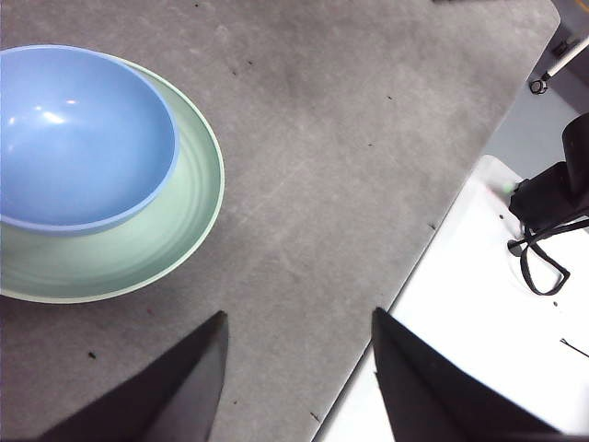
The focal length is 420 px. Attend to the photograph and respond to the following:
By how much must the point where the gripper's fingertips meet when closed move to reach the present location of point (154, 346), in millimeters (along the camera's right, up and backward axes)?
(-101, -55, -162)

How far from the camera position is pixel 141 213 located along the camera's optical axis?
286 mm

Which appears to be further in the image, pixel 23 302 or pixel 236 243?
pixel 236 243

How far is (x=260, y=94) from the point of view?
1.350ft

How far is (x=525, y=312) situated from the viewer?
16.94 inches

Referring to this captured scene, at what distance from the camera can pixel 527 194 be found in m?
0.46

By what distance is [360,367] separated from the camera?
0.34 m

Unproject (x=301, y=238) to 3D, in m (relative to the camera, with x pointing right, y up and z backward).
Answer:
(0.000, -0.015, -0.365)

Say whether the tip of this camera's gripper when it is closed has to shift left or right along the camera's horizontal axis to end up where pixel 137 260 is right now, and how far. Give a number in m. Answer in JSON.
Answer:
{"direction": "left", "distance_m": 0.107}

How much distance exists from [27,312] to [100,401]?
234 mm

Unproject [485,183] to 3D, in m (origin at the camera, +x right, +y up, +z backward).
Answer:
(0.215, 0.044, -0.490)

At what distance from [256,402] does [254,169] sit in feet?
0.63

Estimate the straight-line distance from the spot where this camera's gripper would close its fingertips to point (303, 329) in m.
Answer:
0.22

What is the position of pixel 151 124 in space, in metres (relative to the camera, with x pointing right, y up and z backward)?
(-0.101, 0.065, -0.283)

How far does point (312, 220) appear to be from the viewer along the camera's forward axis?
37.7cm

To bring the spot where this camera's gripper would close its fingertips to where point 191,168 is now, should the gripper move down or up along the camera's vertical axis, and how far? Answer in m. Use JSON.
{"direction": "up", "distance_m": 0.070}

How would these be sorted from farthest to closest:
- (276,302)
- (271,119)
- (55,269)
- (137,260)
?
1. (271,119)
2. (276,302)
3. (137,260)
4. (55,269)

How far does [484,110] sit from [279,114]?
0.30 meters

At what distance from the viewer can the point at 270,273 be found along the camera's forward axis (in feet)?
1.11

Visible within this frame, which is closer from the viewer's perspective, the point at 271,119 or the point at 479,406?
the point at 479,406

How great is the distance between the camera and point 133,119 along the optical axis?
0.28 m

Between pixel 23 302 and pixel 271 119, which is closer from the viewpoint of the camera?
pixel 23 302

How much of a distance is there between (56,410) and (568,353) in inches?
18.03

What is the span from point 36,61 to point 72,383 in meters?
0.20

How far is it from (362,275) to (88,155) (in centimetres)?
23.6

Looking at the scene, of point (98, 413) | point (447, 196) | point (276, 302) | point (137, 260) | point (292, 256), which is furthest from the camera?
point (447, 196)

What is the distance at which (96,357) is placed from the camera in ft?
0.88
